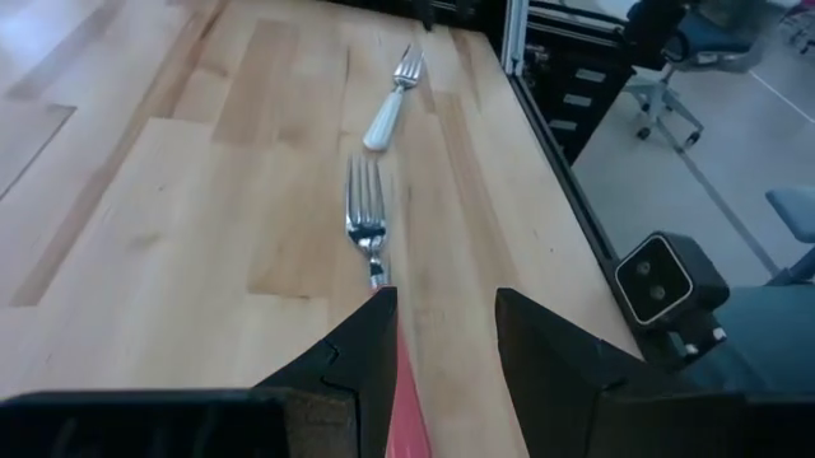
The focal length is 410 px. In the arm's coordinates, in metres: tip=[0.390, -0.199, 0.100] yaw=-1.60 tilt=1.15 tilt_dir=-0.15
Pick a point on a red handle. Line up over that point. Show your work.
Red handle: at (405, 401)
Going straight down, the gripper lands at: (373, 438)
Offset right in the picture ≈ 0.013 m
Offset up in the picture ≈ 0.015 m
Picture right, in the arm's axes = (cos(yaw), sin(yaw)) = (cos(-1.60), sin(-1.60)) = (-0.029, -1.000)
Picture up, in the arm's axes = (-sin(yaw), cos(yaw)) = (1.000, -0.029)
Move = offset right × picture right + offset up × picture up = 0.013 × (-0.029, -1.000) + 0.015 × (1.000, -0.029) = (0.015, -0.013) m
Target = tip + move = (0.390, -0.199) + (0.015, -0.013) = (0.405, -0.212) m
Length of the move = √(0.015² + (-0.013)²) = 0.01985 m
Already lined up (within 0.02 m)? 0.01985 < 0.02, so yes
